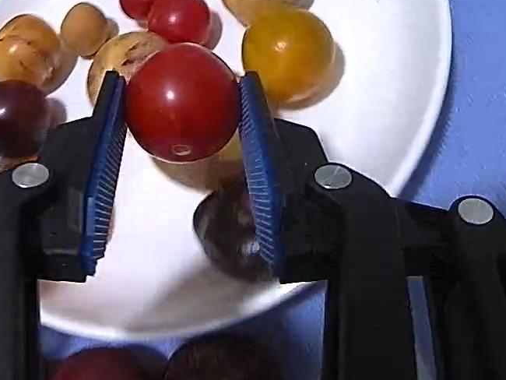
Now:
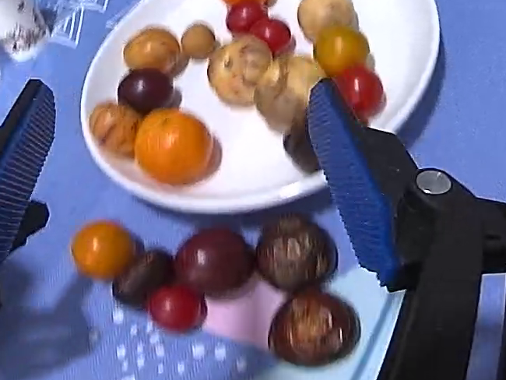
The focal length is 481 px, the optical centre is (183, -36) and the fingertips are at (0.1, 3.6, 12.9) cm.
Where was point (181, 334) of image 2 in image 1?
out of view
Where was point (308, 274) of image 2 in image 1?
out of view
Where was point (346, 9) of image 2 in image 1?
out of view
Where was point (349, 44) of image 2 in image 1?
[300, 43]
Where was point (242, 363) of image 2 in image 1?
out of view
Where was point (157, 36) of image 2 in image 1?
[25, 31]
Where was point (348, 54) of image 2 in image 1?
[298, 59]
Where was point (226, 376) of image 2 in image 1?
out of view
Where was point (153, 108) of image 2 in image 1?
[20, 141]
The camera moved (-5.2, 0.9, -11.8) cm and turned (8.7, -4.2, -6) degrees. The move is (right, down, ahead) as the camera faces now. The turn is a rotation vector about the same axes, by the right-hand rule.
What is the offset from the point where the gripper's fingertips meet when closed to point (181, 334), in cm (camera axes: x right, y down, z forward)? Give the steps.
In image 1: out of view, so can't triangulate
Estimated depth ≈ 19.9 cm
Right of the camera ≈ -0.1 cm
Down from the camera ≈ 19.6 cm
From the fingertips = (right, down, depth) − fingertips = (-0.1, 19.6, 19.9) − (0.1, 3.6, 12.9) = (-0.2, 16.0, 7.0) cm
Between the fingers? no
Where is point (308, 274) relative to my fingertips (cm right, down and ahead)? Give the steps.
In image 1: out of view, so can't triangulate
Estimated depth ≈ 19.1 cm
Right of the camera ≈ 6.0 cm
Down from the camera ≈ 14.9 cm
From the fingertips = (right, down, depth) − fingertips = (6.0, 14.9, 19.1) − (0.1, 3.6, 12.9) = (5.9, 11.3, 6.2) cm
Between the fingers? no
